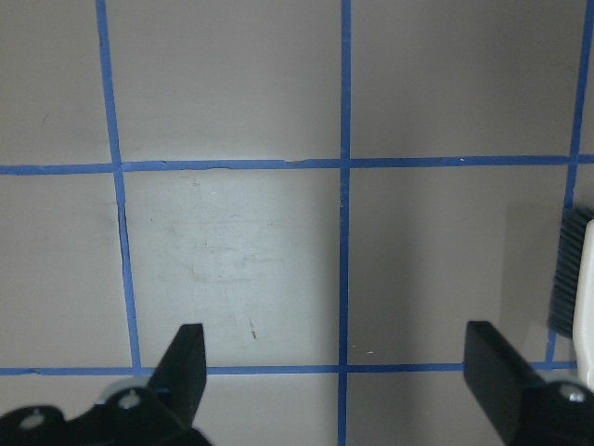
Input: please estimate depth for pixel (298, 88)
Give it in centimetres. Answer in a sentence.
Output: The z-distance from the camera to pixel (298, 88) is 44.1 centimetres.
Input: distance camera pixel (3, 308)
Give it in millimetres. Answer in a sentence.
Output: The camera sees pixel (3, 308) at a depth of 489 millimetres.
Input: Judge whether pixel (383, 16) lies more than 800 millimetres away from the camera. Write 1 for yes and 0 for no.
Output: 0
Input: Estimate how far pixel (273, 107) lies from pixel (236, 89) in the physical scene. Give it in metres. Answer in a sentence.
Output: Measured in 3D, the distance from pixel (236, 89) to pixel (273, 107) is 0.041 metres.
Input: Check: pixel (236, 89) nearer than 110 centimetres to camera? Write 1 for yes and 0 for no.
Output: 1
